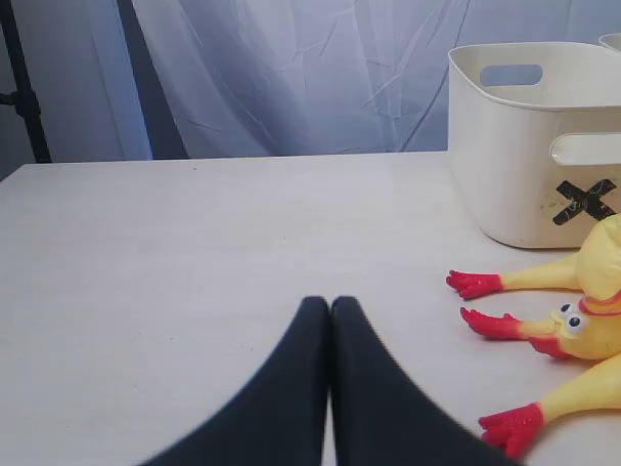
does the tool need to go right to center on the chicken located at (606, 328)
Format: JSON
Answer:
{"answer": true}
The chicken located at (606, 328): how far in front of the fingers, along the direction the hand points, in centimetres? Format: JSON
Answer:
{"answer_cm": 18.0}
